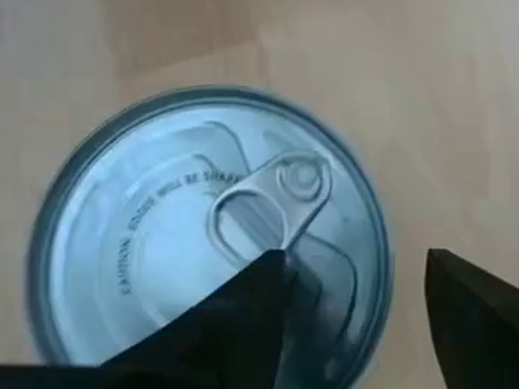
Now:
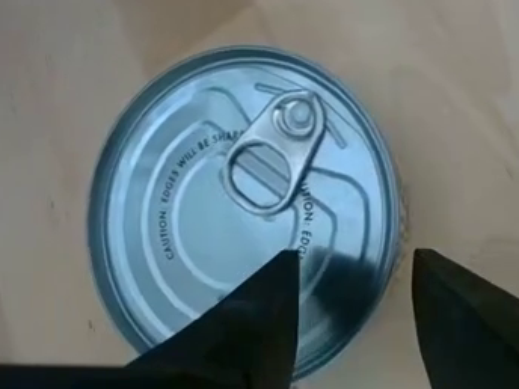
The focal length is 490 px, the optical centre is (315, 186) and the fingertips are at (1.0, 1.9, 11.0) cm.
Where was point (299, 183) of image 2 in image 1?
[290, 245]
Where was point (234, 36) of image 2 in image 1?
[227, 65]
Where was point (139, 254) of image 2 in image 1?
[87, 284]
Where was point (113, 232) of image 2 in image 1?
[59, 254]
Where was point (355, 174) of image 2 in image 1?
[349, 249]
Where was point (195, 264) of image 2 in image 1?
[153, 304]
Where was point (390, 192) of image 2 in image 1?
[381, 276]
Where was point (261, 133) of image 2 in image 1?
[261, 184]
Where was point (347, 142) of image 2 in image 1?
[348, 216]
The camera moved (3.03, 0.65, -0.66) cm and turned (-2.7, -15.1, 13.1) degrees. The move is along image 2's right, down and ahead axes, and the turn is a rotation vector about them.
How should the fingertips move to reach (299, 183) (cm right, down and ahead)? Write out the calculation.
Same point in image 1: (290, 245)
Lens distortion: small
Without the rotation = (290, 245) rotated by (2.7, 15.1, -13.1) degrees = (431, 212)
Disparity in x = 431 - 299 = 132 px
Pixels from centre = 431 - 315 = 116 px
Depth = (focal length * move right - pixels from centre * move ahead) / disparity = (490 * 3.03 - 116 * (-0.66)) / 132 = (1484.7 - (-76.56)) / 132 = 1561.26 / 132 = 11.8 cm
Right of the camera = (x - centre x) * depth / focal length = (299 - 315) * 11.8 / 490 = -0.4 cm
Down from the camera = (y - centre y) * depth / focal length = (183 - 186) * 11.8 / 490 = -0.1 cm
Offset = (right, down, depth) - fingertips = (-0.4, -0.1, 11.8) - (1.0, 1.9, 11.0) = (-1.4, -2.0, 0.8) cm
Between the fingers? maybe
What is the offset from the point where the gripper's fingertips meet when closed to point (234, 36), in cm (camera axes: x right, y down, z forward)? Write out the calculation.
Same point in image 1: (227, 65)
Lens distortion: small
Without the rotation = (227, 65) rotated by (2.7, 15.1, -13.1) degrees = (328, 51)
Disparity in x = 328 - 234 = 94 px
Pixels from centre = 328 - 315 = 13 px
Depth = (focal length * move right - pixels from centre * move ahead) / disparity = (490 * 3.03 - 13 * (-0.66)) / 94 = (1484.7 - (-8.58)) / 94 = 1493.28 / 94 = 15.9 cm
Right of the camera = (x - centre x) * depth / focal length = (234 - 315) * 15.9 / 490 = -2.6 cm
Down from the camera = (y - centre y) * depth / focal length = (36 - 186) * 15.9 / 490 = -4.9 cm
Offset = (right, down, depth) - fingertips = (-2.6, -4.9, 15.9) - (1.0, 1.9, 11.0) = (-3.6, -6.8, 4.9) cm
Between the fingers? no
